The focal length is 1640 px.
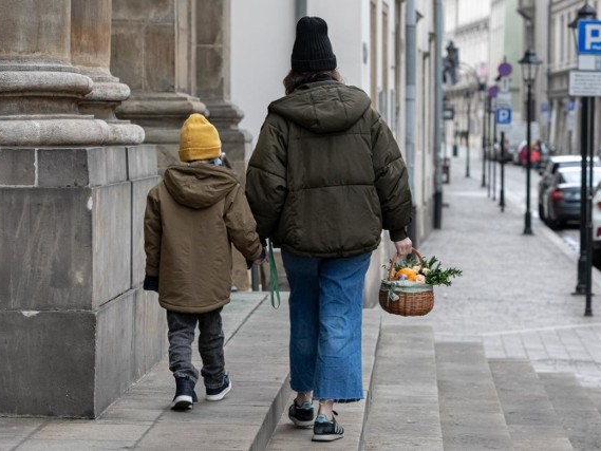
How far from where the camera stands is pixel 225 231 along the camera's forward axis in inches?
288

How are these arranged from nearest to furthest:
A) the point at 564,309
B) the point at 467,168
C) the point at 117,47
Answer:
the point at 117,47
the point at 564,309
the point at 467,168

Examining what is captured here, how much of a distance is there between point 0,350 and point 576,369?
7.54 metres

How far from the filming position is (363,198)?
6.87 meters

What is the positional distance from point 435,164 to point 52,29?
27996mm

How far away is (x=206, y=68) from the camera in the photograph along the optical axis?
14.1 metres

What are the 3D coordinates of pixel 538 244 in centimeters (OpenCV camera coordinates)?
(433, 35, 2990)

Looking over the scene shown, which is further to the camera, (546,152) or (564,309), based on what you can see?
(546,152)

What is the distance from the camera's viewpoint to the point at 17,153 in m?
6.96

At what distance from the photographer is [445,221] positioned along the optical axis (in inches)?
1458

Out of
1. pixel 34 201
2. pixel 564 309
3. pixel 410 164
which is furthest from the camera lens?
pixel 410 164

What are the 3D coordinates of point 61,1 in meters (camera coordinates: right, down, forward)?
(-1.05, -0.98, 7.21)

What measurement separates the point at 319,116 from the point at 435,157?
28.6m

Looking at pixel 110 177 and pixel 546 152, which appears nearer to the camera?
pixel 110 177

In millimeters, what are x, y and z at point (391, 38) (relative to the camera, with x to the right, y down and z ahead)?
(1215, -2501, 21977)

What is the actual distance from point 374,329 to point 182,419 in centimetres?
425

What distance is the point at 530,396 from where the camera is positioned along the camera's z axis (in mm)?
11092

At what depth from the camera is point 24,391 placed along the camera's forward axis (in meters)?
6.98

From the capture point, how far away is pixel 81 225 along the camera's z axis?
271 inches

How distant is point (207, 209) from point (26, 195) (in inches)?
33.1

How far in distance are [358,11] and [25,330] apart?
9.37 meters

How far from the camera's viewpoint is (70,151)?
6928 millimetres

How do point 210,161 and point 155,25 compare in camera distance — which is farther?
point 155,25
